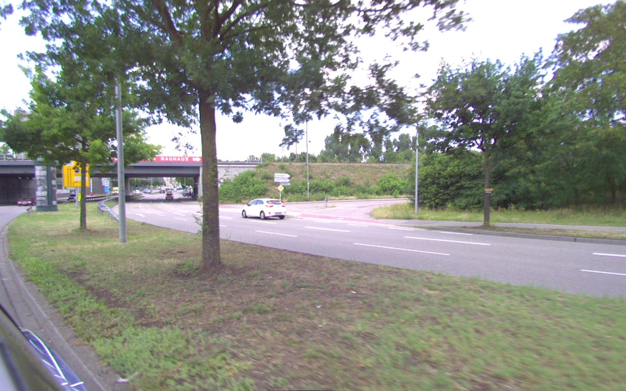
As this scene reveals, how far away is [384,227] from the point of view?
64.2ft

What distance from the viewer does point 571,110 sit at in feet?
43.5

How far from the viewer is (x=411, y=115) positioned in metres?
4.97

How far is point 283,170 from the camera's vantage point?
189ft

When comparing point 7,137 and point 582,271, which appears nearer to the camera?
point 582,271

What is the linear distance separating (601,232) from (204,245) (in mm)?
15713

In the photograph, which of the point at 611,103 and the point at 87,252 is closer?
the point at 87,252

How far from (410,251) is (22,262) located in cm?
992

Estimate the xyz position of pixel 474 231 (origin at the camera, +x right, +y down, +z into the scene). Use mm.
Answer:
(7988, 1712, 15619)

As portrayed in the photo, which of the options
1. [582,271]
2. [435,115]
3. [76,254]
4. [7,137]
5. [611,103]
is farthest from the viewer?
[611,103]

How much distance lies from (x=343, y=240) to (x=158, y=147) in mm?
9572

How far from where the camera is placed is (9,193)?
64.0 m

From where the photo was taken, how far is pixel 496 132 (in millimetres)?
14088

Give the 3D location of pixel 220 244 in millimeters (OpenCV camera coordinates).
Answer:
(-2768, 1543, 10257)

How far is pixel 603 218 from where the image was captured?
1719 centimetres

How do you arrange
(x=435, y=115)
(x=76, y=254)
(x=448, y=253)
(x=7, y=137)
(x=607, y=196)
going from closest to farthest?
(x=435, y=115) → (x=76, y=254) → (x=448, y=253) → (x=7, y=137) → (x=607, y=196)

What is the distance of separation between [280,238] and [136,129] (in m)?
7.59

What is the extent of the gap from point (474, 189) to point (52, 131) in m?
26.1

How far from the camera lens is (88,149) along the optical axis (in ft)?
45.8

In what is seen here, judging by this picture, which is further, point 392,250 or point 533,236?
point 533,236

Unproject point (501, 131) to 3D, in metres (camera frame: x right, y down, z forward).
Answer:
(8.24, -2.60, 13.88)

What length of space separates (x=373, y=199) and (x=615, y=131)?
1425 inches

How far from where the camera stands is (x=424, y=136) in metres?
4.77
